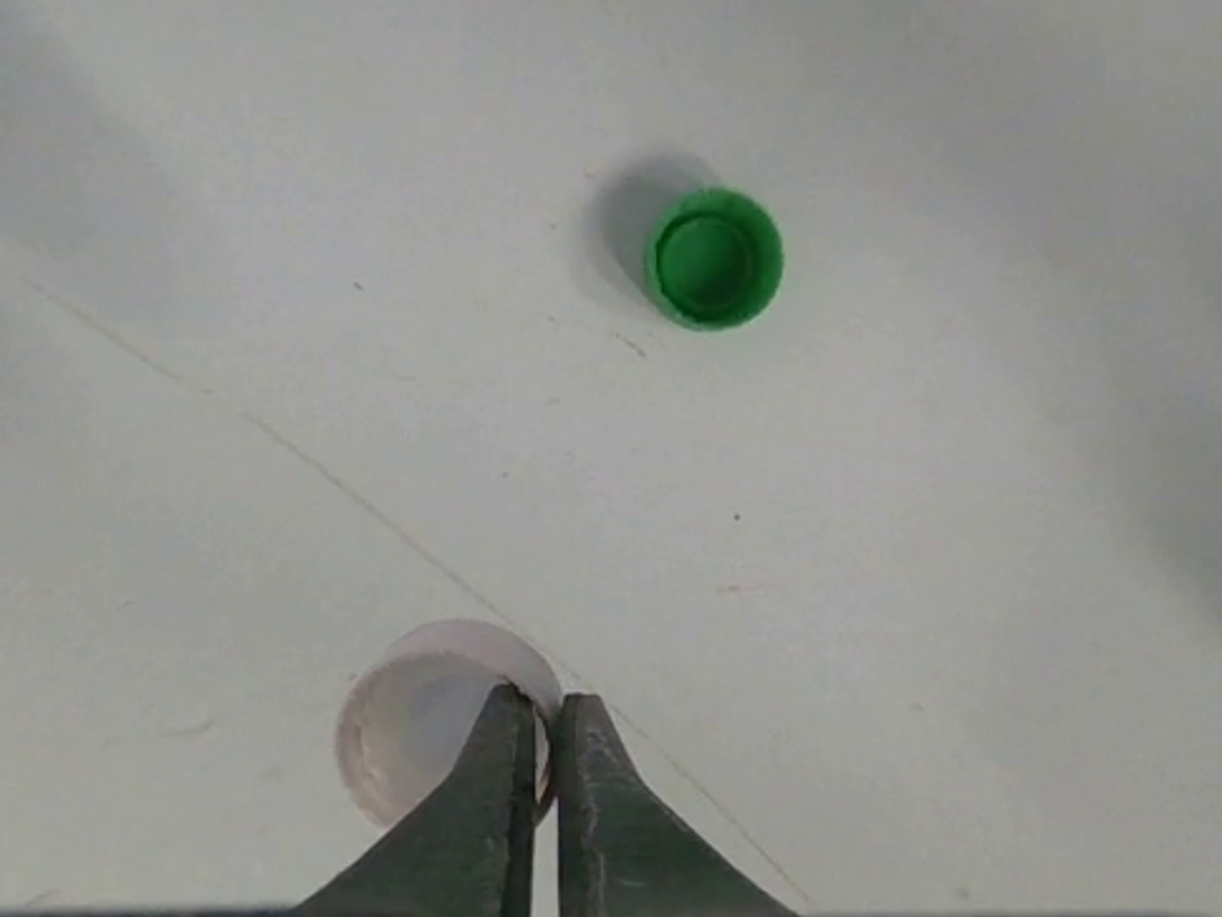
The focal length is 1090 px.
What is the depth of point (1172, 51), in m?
0.257
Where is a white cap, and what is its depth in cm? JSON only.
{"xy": [415, 701], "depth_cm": 13.6}
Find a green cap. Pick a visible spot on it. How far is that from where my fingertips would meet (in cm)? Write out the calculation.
Where the fingertips would meet: pixel (550, 713), depth ≈ 14.9 cm
Green cap: pixel (713, 258), depth ≈ 24.8 cm
Forward = object depth - fingertip depth = 24.8 - 14.9 = 9.9 cm
Right of the fingertips ≈ 3.6 cm
Down from the fingertips ≈ -9.2 cm
Distance = sqrt(forward^2 + right^2 + down^2) = sqrt(9.9^2 + 3.6^2 + (-9.2)^2) = 14.0 cm
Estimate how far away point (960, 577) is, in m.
0.269
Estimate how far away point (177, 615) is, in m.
0.248
